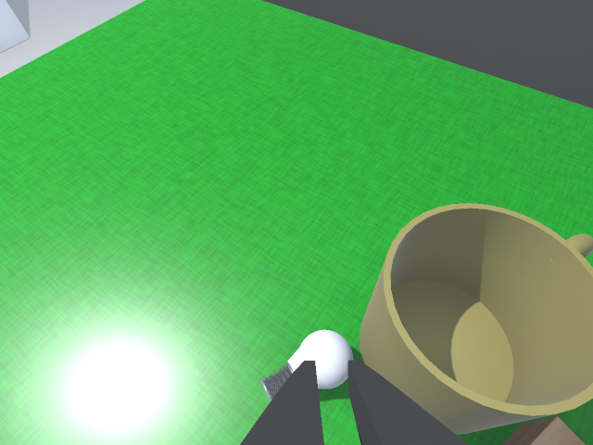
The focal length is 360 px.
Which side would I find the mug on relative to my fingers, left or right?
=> The mug is positioned to the gripper's right.
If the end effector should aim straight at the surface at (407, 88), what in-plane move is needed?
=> The lateral and vertical move bringing the gripper in line with the surface at (407, 88) is 9.2cm to the right and 18.5cm up.
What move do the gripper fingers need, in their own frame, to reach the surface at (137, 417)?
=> The gripper-frame move from the fingertips to the surface at (137, 417) is 10.1cm to the left, 5.1cm down and 6.3cm forward.
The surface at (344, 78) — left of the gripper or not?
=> nope
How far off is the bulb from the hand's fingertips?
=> Measured at the fingertips, my distance to the bulb is 5.3cm.
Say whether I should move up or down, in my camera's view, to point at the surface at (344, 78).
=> Per the wrist feed, pointing the jaws at the surface at (344, 78) needs a move up.
